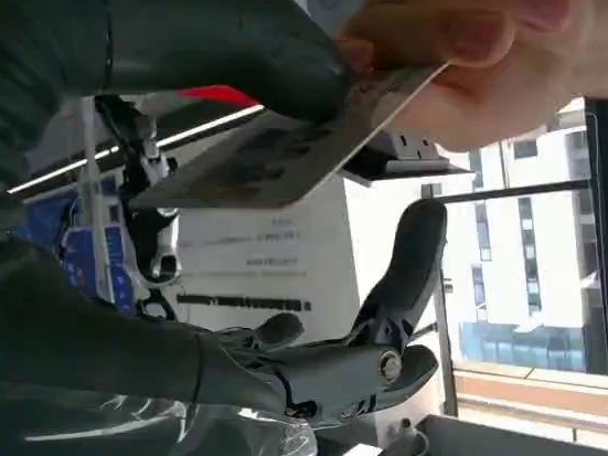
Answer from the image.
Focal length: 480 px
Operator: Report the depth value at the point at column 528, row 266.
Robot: That's 3717 mm.
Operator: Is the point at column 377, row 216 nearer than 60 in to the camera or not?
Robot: No.
